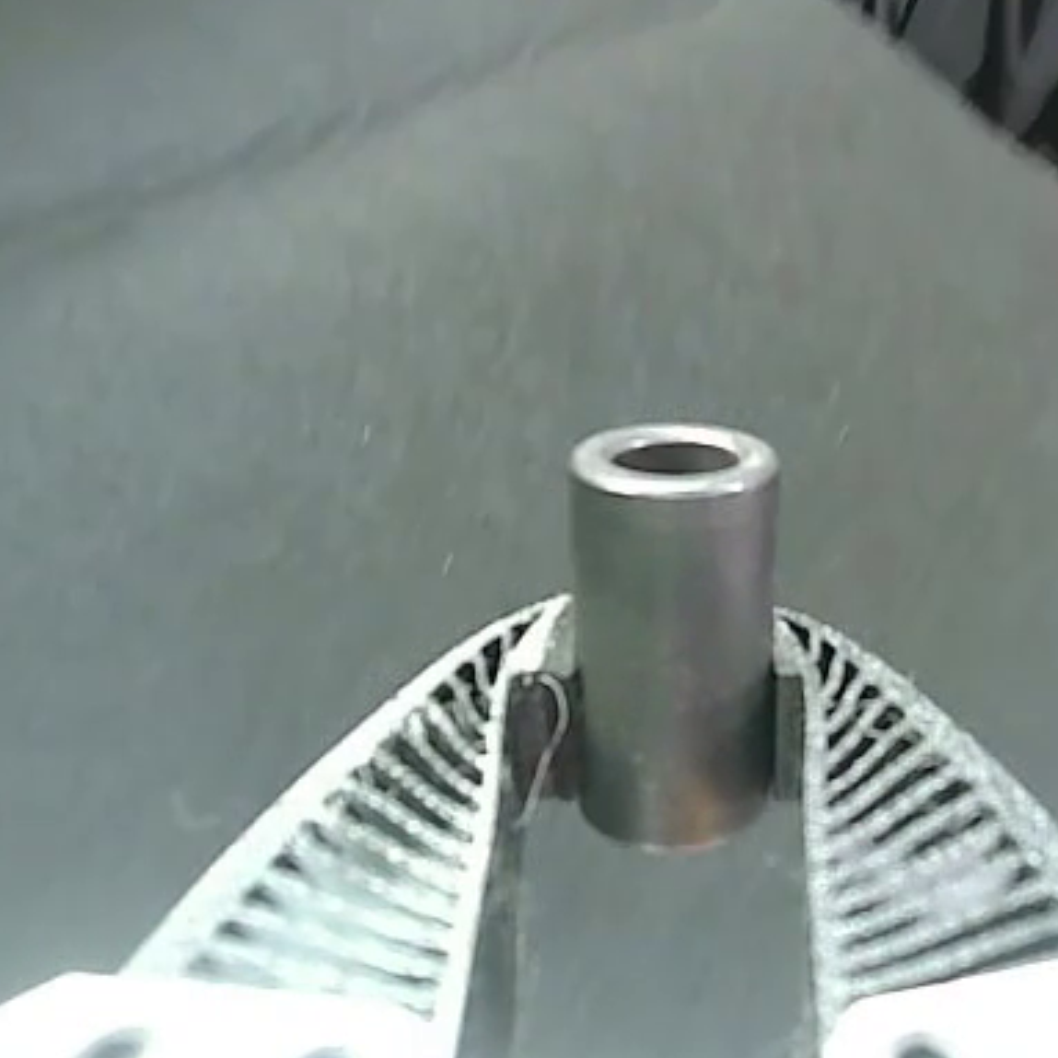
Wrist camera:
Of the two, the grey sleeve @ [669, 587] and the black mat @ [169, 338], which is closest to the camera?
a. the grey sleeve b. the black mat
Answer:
a. the grey sleeve
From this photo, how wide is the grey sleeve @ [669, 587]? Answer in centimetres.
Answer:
1.9 centimetres
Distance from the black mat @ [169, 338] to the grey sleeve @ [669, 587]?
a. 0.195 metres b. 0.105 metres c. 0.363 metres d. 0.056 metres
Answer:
a. 0.195 metres
